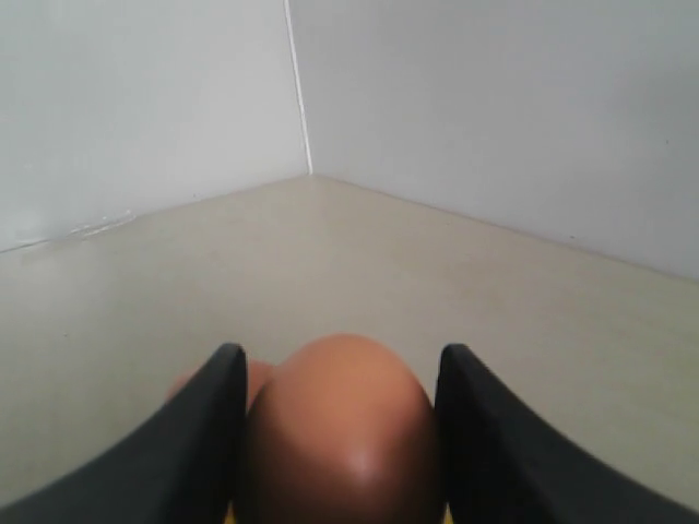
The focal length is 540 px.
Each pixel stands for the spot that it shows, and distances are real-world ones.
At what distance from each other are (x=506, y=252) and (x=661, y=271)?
9.5 cm

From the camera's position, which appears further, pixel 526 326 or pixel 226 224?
pixel 226 224

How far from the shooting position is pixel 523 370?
0.25 meters

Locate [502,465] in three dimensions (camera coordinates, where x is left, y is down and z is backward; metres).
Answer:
(-0.023, 0.033, -0.080)

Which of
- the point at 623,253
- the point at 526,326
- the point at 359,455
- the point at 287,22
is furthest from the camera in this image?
the point at 287,22

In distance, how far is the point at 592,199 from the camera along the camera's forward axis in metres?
0.35

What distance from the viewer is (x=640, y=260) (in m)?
0.33

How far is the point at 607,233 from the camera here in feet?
1.15

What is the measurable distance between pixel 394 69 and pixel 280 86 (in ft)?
0.69

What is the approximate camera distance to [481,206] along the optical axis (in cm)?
44.7

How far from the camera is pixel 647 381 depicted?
0.23 m

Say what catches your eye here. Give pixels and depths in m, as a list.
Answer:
- brown egg (344, 437): 0.093 m

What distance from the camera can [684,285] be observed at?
304mm

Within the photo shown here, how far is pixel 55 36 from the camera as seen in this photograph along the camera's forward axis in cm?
52.7

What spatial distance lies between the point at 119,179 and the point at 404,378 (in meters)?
0.56

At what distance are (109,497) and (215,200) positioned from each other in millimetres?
597

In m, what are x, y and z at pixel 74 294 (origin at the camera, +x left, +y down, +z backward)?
(0.212, 0.042, -0.422)

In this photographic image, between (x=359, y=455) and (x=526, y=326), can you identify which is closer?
(x=359, y=455)
